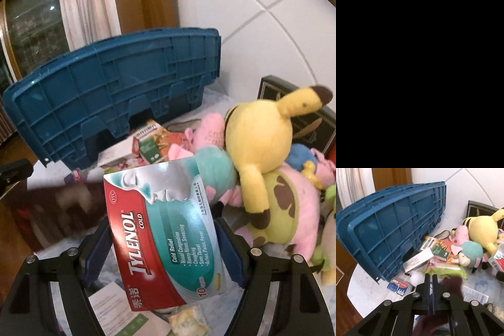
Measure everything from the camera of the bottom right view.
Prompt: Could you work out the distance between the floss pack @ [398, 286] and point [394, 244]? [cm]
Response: Straight line: 15.5 centimeters.

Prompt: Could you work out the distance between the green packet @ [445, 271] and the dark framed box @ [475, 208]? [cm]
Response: Straight line: 44.7 centimeters.

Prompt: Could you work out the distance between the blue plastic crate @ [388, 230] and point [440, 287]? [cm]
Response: Straight line: 18.0 centimeters.

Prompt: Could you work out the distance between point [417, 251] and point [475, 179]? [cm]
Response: Straight line: 63.6 centimeters.

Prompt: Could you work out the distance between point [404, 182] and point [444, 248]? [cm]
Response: Straight line: 64.7 centimeters.

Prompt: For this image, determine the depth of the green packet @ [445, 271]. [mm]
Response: Looks like 288 millimeters.

